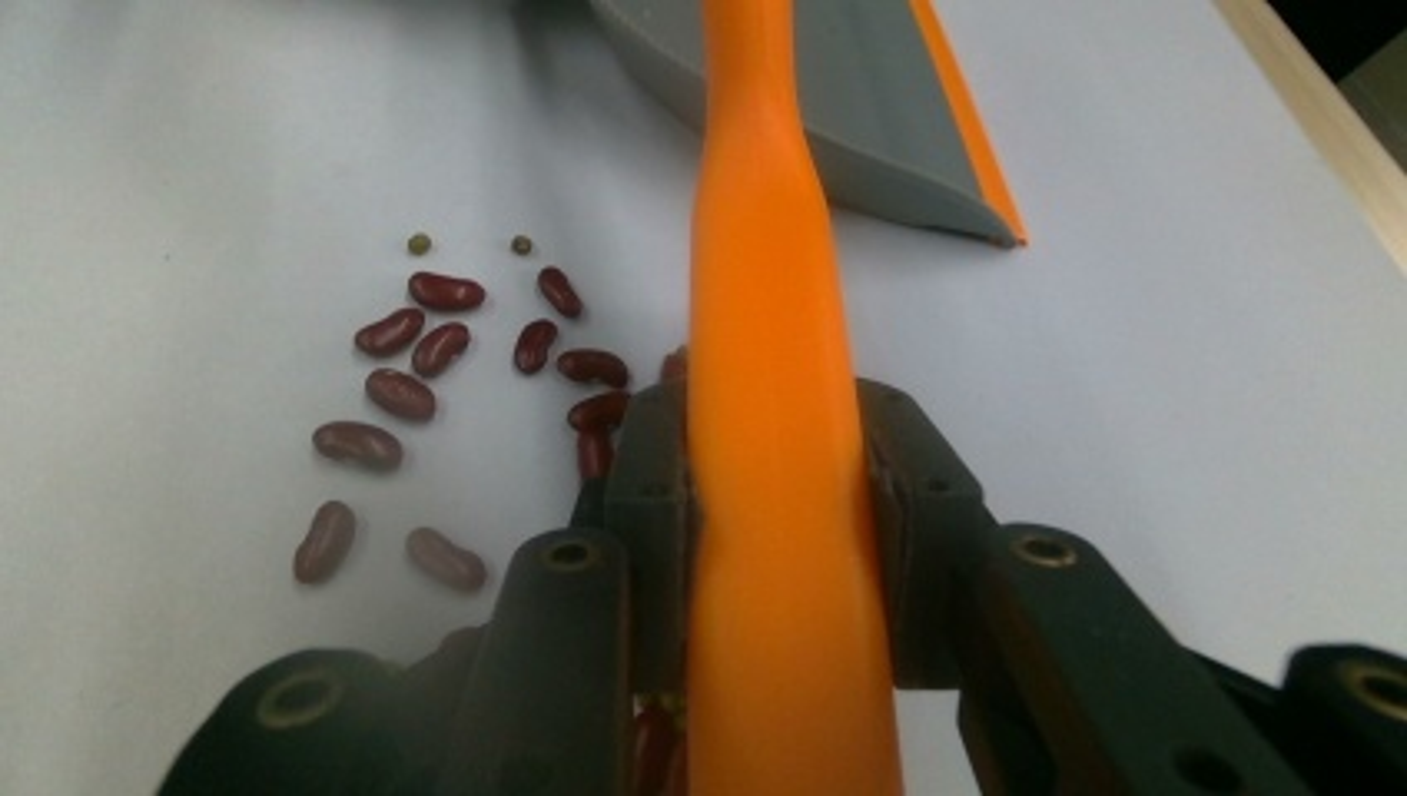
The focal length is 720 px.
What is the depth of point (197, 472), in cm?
13.4
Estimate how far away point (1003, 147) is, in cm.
24.9
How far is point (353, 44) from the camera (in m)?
0.20
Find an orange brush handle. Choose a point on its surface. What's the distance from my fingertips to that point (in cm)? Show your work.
Where the fingertips would meet: pixel (759, 438), depth ~ 11.2 cm
Orange brush handle: pixel (771, 416), depth ~ 8.5 cm
Ahead = object depth - fingertip depth = 8.5 - 11.2 = -2.7 cm
Right of the fingertips ~ -0.1 cm
Down from the fingertips ~ -0.4 cm
Total distance = sqrt(ahead**2 + right**2 + down**2) = sqrt((-2.7)**2 + (-0.1)**2 + (-0.4)**2) = 2.7 cm
